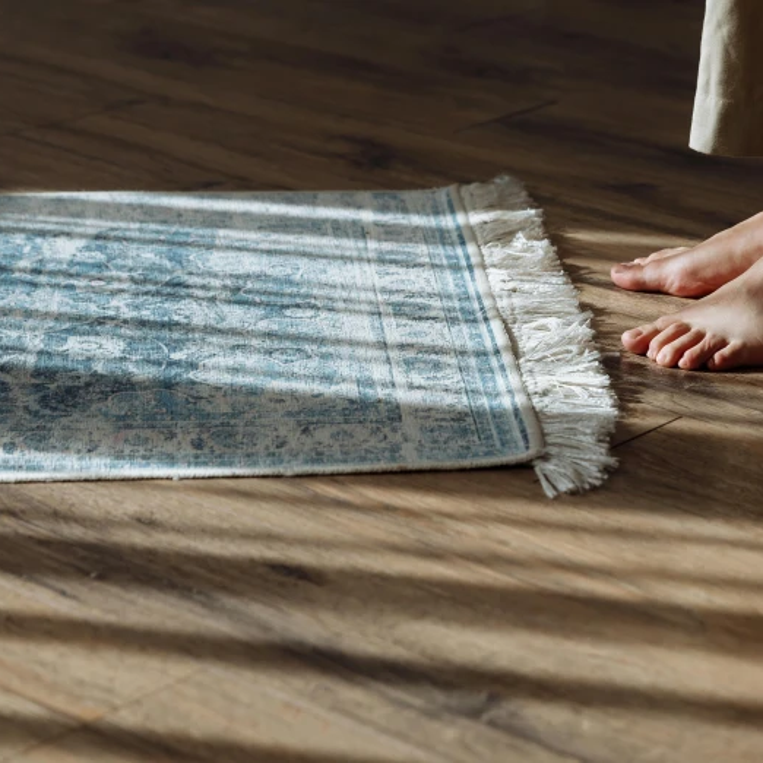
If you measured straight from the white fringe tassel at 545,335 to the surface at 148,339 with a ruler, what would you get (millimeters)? Approximately 318 millimeters.
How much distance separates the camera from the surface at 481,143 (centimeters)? Around 231.9 centimeters.
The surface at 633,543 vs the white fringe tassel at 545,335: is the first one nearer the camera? Yes.
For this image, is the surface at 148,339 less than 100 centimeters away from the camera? No.
